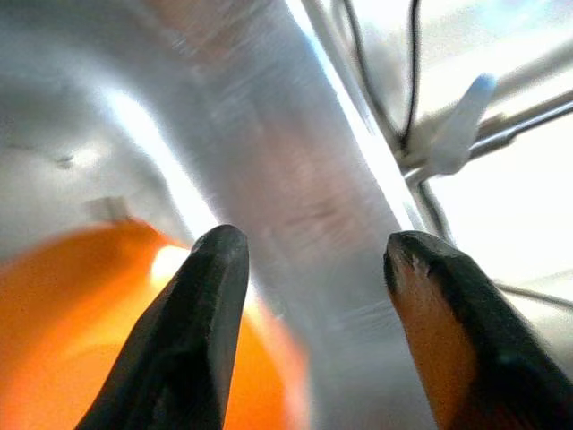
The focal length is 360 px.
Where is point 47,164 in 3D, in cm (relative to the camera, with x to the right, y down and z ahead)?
(-15.8, -3.0, 23.5)

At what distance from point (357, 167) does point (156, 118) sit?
0.545ft

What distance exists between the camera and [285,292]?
1.112ft

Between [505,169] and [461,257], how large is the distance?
1.089 ft

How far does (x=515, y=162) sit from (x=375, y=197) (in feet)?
0.540

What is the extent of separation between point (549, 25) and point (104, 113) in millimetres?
370

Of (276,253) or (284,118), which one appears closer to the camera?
(284,118)

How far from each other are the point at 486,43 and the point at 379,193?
0.173 m

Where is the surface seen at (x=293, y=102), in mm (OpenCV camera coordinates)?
(5, -82, 273)

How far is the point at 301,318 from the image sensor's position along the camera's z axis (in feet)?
1.124

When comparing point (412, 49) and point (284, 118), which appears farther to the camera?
point (412, 49)

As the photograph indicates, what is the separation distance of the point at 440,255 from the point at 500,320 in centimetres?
2.0

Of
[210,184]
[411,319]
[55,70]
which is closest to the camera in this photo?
[411,319]

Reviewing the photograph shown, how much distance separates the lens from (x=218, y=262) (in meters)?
0.077

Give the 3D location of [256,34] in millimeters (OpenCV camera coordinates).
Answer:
(-21, -124, 252)

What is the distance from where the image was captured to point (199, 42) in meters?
0.255

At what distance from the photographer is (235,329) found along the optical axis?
0.079 meters

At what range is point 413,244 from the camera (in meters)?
0.088

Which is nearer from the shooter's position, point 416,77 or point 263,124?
point 263,124

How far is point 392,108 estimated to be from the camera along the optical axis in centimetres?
34.1

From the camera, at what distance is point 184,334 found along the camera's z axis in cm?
6.1

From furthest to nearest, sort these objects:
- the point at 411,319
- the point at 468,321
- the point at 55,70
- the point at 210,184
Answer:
the point at 210,184 → the point at 55,70 → the point at 411,319 → the point at 468,321

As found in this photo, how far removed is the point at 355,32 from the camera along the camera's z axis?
325 mm
